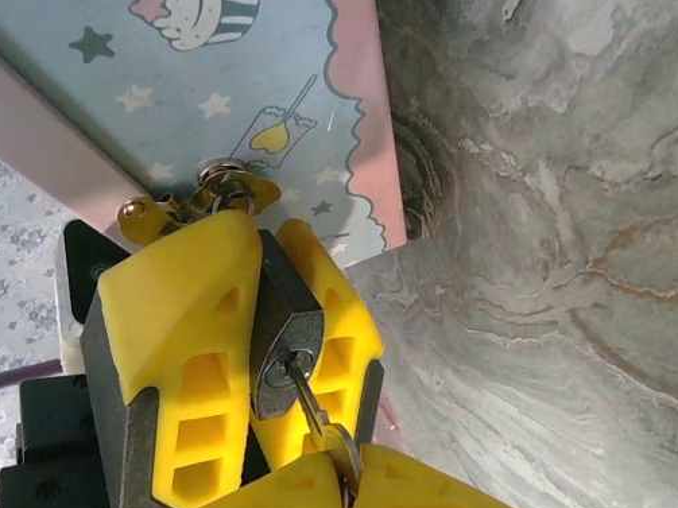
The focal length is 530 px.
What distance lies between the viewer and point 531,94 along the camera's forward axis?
10.1 cm

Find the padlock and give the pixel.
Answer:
[282,337]

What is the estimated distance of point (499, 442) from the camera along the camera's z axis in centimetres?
17.0

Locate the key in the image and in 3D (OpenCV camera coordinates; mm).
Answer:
(314, 415), at (-4, 29, 95)

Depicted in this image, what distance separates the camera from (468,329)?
0.168 metres

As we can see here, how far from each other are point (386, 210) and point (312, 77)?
0.193 feet

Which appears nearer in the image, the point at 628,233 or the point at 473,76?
the point at 628,233

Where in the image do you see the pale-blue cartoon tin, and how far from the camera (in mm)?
[219,65], 98 mm

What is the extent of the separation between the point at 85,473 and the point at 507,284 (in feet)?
0.397

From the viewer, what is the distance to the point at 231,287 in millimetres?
101

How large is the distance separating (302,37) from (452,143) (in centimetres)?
5.7

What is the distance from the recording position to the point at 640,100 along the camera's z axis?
7.6 centimetres

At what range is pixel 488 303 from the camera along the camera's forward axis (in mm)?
147

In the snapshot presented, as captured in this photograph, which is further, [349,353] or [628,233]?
[349,353]

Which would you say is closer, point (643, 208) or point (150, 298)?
point (643, 208)

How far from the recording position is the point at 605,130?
0.085 m

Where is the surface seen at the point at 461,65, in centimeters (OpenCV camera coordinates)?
(2.9, -4.4, 12.4)

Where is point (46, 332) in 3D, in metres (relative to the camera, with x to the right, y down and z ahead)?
(-0.409, 0.109, 0.727)

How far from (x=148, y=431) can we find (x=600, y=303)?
0.291 ft

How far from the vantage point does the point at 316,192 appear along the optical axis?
0.139m
